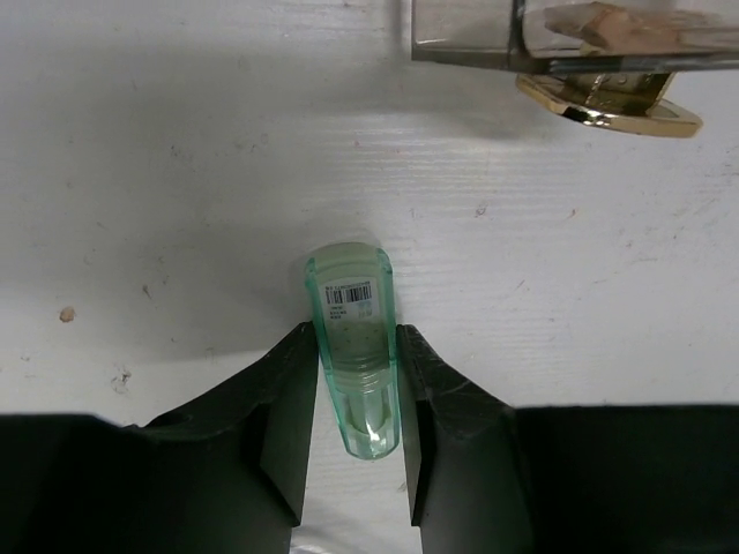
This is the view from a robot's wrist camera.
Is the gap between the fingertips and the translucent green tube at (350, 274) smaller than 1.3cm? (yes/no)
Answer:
No
